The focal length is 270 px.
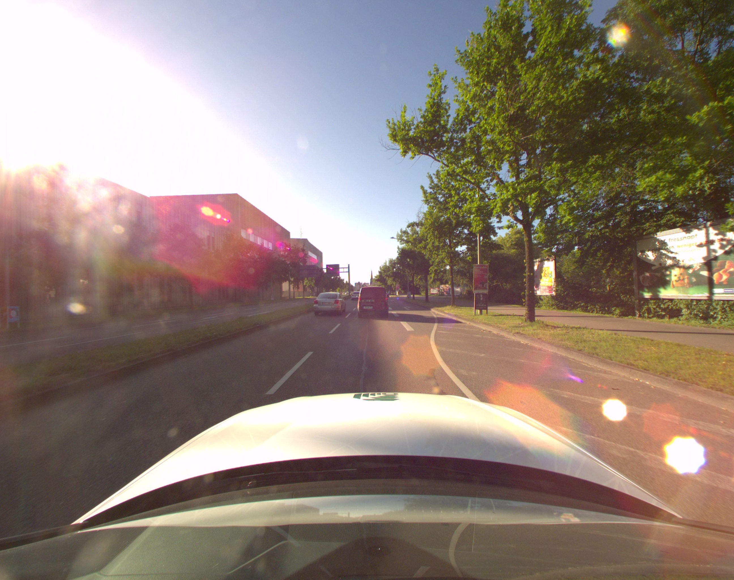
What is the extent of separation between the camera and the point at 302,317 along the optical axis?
15.8 meters

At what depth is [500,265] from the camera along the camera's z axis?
1095 inches

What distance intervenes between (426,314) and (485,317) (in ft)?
15.1

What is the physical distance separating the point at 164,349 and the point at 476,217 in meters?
9.35

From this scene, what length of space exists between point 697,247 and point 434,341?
37.6 feet

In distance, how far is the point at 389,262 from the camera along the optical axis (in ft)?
228

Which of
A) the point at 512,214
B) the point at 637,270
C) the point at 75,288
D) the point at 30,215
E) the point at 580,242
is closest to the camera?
the point at 512,214

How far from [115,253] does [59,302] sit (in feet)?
30.1

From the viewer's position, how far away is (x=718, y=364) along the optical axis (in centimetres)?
479

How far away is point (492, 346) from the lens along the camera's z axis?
7.18 metres

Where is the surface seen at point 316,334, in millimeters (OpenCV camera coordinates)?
(-1943, 1594, 9605)

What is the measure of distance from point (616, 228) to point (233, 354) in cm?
1757

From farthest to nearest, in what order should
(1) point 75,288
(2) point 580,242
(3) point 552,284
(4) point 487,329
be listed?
1. (1) point 75,288
2. (3) point 552,284
3. (2) point 580,242
4. (4) point 487,329

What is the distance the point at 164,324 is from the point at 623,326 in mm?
20499

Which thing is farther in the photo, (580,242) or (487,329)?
(580,242)

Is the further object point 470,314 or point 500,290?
point 500,290

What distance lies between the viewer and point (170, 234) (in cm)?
2967

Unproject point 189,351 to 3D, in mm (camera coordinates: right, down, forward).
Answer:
(-4533, 1541, 6796)

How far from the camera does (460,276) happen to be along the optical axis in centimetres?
3881

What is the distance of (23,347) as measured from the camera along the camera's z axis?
887cm

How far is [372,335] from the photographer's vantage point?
928cm

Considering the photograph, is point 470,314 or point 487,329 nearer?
point 487,329

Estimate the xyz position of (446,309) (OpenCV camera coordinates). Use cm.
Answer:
(496, 142, 1833)
